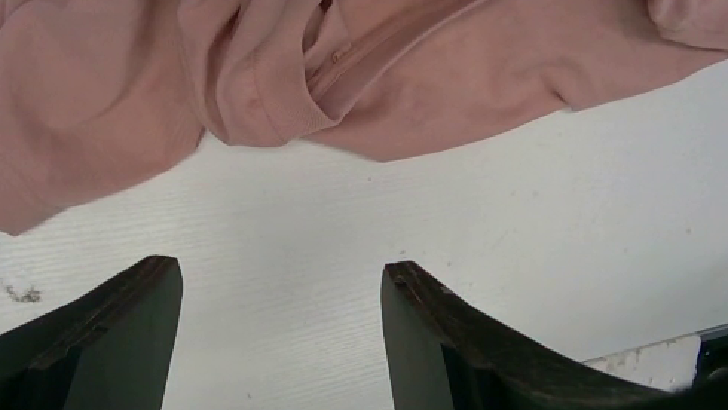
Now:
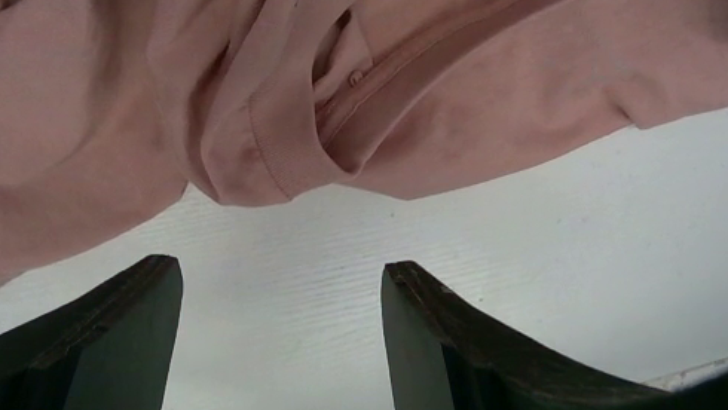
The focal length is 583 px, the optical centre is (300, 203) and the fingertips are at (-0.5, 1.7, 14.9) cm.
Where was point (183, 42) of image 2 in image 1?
[205, 6]
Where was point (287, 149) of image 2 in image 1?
[282, 100]
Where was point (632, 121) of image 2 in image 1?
[566, 103]
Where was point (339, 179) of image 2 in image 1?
[324, 125]
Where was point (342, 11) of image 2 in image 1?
out of view
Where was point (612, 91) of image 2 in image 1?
[548, 77]
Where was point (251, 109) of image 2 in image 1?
[254, 65]
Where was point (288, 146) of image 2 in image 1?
[283, 97]
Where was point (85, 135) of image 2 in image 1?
[121, 92]
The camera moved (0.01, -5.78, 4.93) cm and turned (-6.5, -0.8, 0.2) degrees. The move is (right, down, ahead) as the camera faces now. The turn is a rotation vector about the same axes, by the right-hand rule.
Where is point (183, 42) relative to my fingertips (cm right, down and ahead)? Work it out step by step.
In image 1: (205, 6)
Lens distortion: small
Without the rotation = (205, 6) rotated by (6.5, 0.8, -0.2) degrees = (208, -70)
Parallax in y = -70 − 42 = -112 px
Pixels from centre = -70 − 203 = -273 px
Depth = (focal length × move down − pixels from centre × move ahead) ÷ parallax = (583 × (-5.78) − (-273) × 4.93) ÷ (-112) = (-3369.74 − (-1345.89)) ÷ (-112) = -2023.85 ÷ (-112) = 18.1 cm
Right of the camera = (x − centre x) × depth ÷ focal length = (183 − 300) × 18.1 ÷ 583 = -3.6 cm
Down from the camera = (y − centre y) × depth ÷ focal length = (42 − 203) × 18.1 ÷ 583 = -5.0 cm
Offset = (right, down, depth) − fingertips = (-3.6, -5.0, 18.1) − (-0.5, 1.7, 14.9) = (-3.1, -6.7, 3.2) cm
If I closed now, would that point be between the fingertips? no
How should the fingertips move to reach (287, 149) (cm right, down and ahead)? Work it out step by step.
In image 1: (282, 100)
Lens distortion: small
Without the rotation = (282, 100) rotated by (6.5, 0.8, -0.2) degrees = (289, 30)
Parallax in y = 30 − 149 = -119 px
Pixels from centre = 30 − 203 = -173 px
Depth = (focal length × move down − pixels from centre × move ahead) ÷ parallax = (583 × (-5.78) − (-173) × 4.93) ÷ (-119) = (-3369.74 − (-852.89)) ÷ (-119) = -2516.85 ÷ (-119) = 21.1 cm
Right of the camera = (x − centre x) × depth ÷ focal length = (287 − 300) × 21.1 ÷ 583 = -0.5 cm
Down from the camera = (y − centre y) × depth ÷ focal length = (149 − 203) × 21.1 ÷ 583 = -2.0 cm
Offset = (right, down, depth) − fingertips = (-0.5, -2.0, 21.1) − (-0.5, 1.7, 14.9) = (0.0, -3.7, 6.2) cm
If I closed now, would that point be between the fingertips? no
